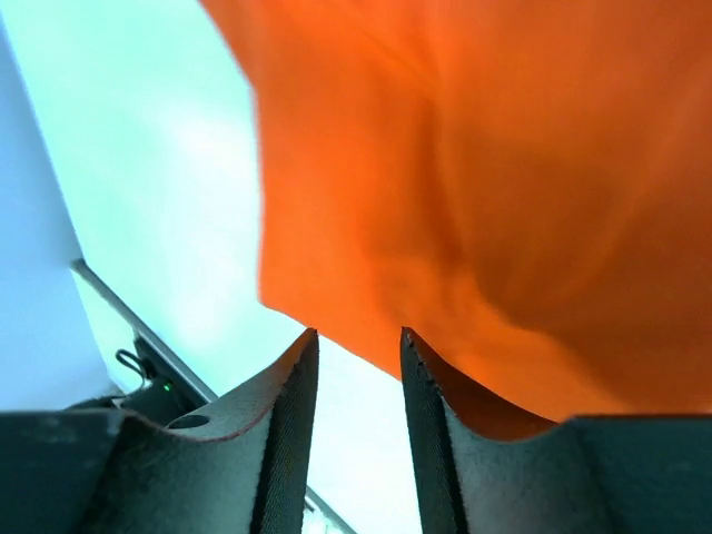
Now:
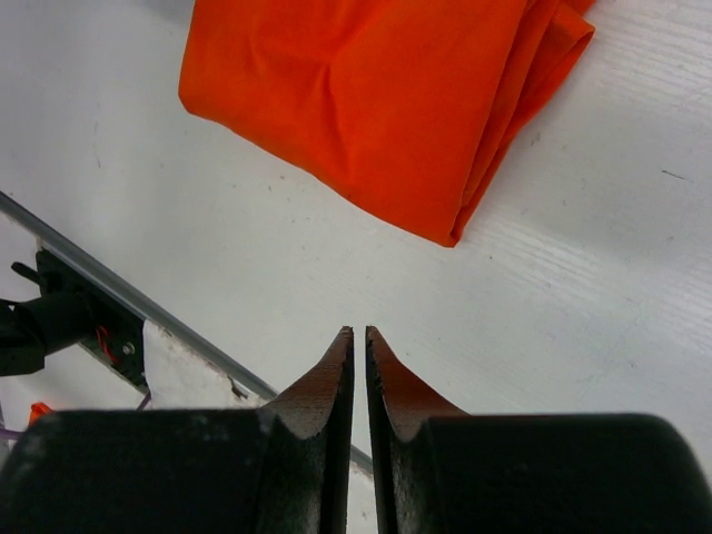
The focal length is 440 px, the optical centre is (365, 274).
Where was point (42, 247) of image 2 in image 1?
[139, 335]
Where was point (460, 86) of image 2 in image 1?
hidden
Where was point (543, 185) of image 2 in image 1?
hidden
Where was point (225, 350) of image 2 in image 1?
hidden
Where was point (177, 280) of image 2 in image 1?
hidden
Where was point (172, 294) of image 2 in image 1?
hidden
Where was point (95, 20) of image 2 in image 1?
[152, 188]
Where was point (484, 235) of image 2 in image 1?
hidden
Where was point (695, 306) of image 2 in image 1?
out of view
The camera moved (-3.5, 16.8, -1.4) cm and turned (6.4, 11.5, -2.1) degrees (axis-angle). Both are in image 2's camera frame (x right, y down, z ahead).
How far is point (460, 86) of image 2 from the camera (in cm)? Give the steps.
Match in image 1: hidden, so can't triangulate
Depth by eye ≈ 19.4 cm
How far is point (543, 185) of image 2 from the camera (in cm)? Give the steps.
Match in image 1: hidden, so can't triangulate
Depth by eye ≈ 22.3 cm
